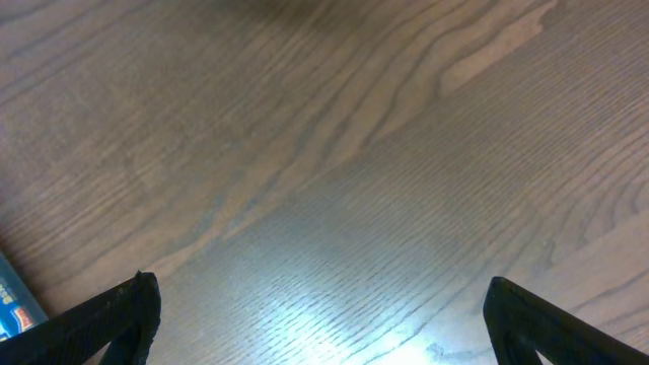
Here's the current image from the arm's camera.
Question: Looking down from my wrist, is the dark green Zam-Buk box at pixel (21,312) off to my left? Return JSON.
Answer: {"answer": true}

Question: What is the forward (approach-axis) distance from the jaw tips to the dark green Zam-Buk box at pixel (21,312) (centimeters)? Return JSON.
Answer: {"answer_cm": 12.3}

